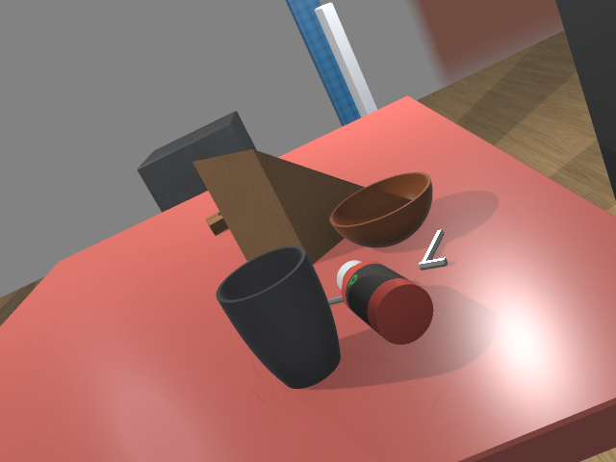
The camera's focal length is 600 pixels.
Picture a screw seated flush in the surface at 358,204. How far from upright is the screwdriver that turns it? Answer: 72°.
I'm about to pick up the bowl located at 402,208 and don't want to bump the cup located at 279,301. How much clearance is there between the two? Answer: 11 centimeters.
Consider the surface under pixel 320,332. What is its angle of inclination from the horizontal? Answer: 81°.
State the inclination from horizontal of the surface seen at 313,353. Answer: 79°.
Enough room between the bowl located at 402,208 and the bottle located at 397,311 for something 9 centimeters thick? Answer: No.
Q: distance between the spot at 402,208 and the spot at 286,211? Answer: 13 centimeters.
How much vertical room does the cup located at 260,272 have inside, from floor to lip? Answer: 8 centimeters.
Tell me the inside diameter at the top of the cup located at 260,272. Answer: 6 centimeters.
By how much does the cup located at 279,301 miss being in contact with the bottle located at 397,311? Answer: 2 centimeters.
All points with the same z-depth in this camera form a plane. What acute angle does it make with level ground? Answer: 71°.
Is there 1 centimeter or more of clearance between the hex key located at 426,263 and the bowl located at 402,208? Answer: Yes.
